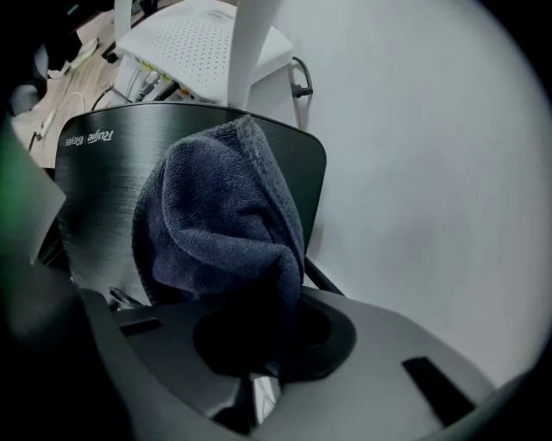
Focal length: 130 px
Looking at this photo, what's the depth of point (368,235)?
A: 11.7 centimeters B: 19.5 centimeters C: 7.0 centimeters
A
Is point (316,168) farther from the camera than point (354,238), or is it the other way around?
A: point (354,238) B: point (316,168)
A
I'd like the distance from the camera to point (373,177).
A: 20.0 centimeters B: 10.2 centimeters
B
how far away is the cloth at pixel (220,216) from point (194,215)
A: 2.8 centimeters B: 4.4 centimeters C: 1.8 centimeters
C
